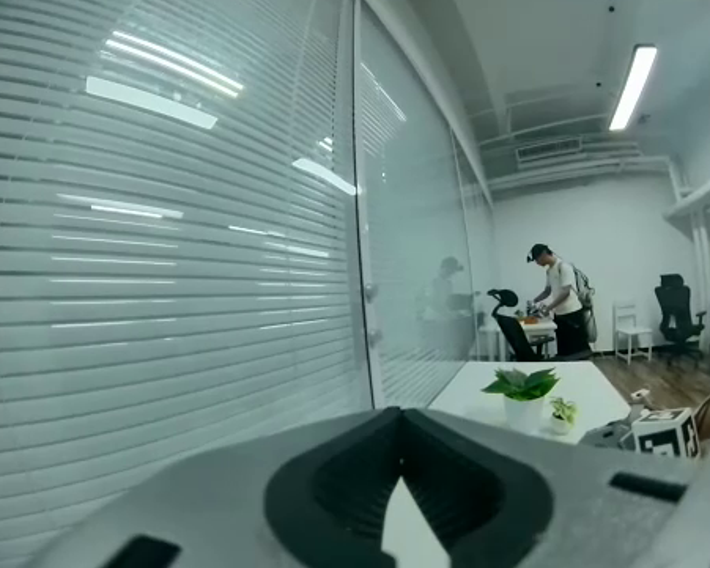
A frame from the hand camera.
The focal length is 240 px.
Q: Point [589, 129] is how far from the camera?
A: Approximately 74.0 in.
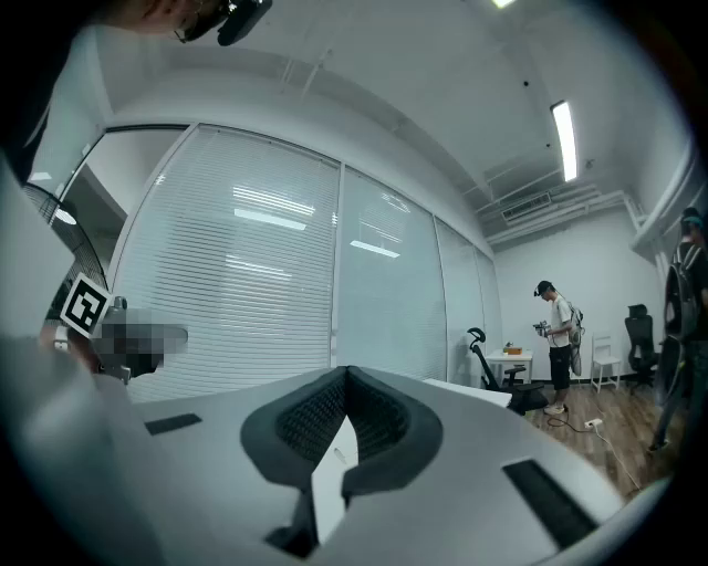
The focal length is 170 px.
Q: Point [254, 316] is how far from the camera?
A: Approximately 25.7 in.
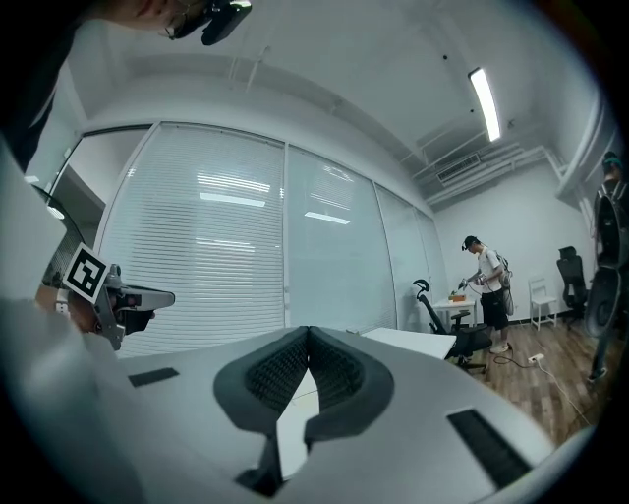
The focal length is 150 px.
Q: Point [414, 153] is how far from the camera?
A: Approximately 79.2 in.
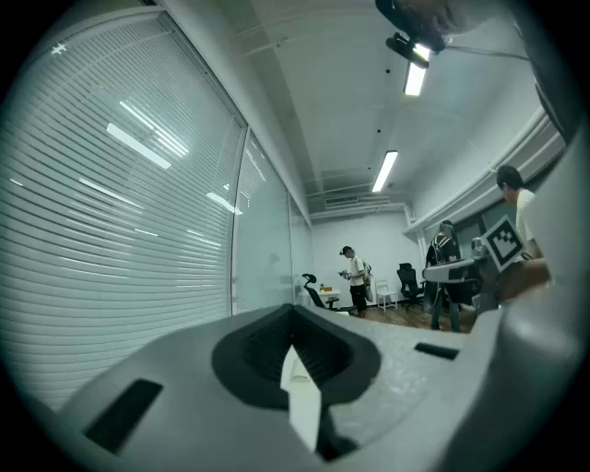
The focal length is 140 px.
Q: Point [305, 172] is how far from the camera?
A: Approximately 117.1 in.
